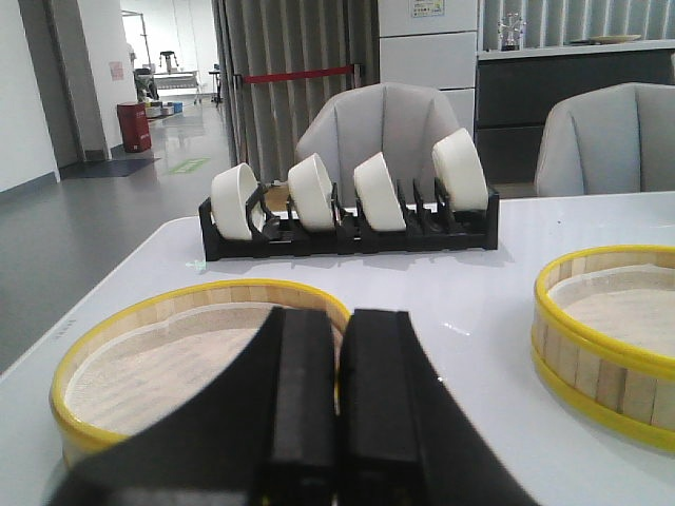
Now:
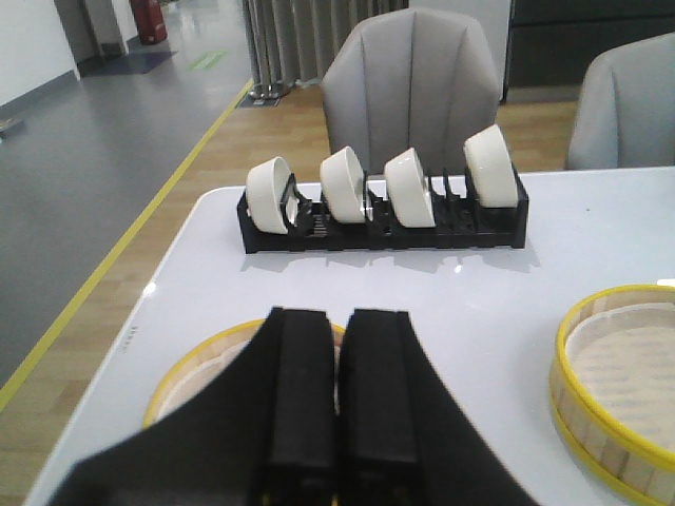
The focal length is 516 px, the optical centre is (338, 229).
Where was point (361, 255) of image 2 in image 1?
[329, 259]
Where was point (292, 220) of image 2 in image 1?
[258, 228]
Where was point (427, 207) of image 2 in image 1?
[397, 207]
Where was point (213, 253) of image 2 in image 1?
[172, 261]
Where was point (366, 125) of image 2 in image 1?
[339, 191]
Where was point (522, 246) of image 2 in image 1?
[495, 247]
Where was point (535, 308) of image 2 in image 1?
[512, 292]
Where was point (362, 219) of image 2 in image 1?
[331, 223]
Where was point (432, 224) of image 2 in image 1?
[403, 226]
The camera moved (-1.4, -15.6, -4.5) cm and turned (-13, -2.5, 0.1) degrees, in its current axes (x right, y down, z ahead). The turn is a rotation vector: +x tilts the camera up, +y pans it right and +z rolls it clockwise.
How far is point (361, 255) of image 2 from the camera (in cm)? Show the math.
Same point in image 1: (329, 259)
Lens distortion: small
Corrected for the turn = (329, 259) rotated by (13, 2.5, -0.1) degrees = (352, 141)
Shift in y = 141 − 255 = -114 px
Pixels from centre = 141 − 229 = -88 px
Depth = (focal length × move down − pixels from centre × move ahead) ÷ shift = (516 × (-15.6) − (-88) × (-4.5)) ÷ (-114) = (-8049.6 − 396) ÷ (-114) = -8445.6 ÷ (-114) = 74.1 cm
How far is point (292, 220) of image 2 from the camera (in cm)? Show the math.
Same point in image 1: (258, 228)
Lens distortion: small
Corrected for the turn = (258, 228) rotated by (13, 2.5, -0.1) degrees = (279, 109)
Shift in y = 109 − 220 = -111 px
Pixels from centre = 109 − 229 = -120 px
Depth = (focal length × move down − pixels from centre × move ahead) ÷ shift = (516 × (-15.6) − (-120) × (-4.5)) ÷ (-111) = (-8049.6 − 540) ÷ (-111) = -8589.6 ÷ (-111) = 77.4 cm
